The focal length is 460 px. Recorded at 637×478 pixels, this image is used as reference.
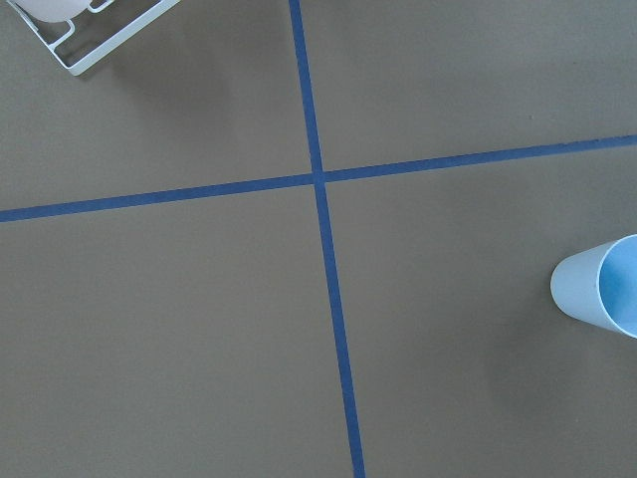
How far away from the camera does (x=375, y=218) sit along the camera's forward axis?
0.414 metres

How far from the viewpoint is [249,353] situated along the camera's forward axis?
399mm

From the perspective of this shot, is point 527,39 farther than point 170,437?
Yes

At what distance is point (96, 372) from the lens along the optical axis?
391 millimetres

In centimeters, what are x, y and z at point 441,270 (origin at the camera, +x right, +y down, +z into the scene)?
(10.9, 2.6, 41.3)

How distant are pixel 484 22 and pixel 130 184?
0.359 m

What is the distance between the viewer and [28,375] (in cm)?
38.8

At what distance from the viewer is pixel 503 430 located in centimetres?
40.4

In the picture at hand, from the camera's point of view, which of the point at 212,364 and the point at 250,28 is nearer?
the point at 212,364

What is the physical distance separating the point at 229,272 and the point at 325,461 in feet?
0.595

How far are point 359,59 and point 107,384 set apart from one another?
0.362 metres

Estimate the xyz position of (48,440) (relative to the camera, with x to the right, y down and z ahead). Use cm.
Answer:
(-22.6, 16.6, 38.4)

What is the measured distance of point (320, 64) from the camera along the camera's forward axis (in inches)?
16.70

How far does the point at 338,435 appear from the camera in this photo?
397mm

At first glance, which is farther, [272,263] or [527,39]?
[527,39]

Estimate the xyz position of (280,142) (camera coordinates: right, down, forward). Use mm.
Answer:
(-35, -89, 416)

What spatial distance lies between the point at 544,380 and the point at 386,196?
0.215 metres

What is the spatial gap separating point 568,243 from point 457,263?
105 millimetres

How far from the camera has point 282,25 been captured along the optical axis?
42.6 centimetres

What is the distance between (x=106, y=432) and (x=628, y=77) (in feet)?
1.876

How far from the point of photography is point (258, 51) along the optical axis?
1.386 ft
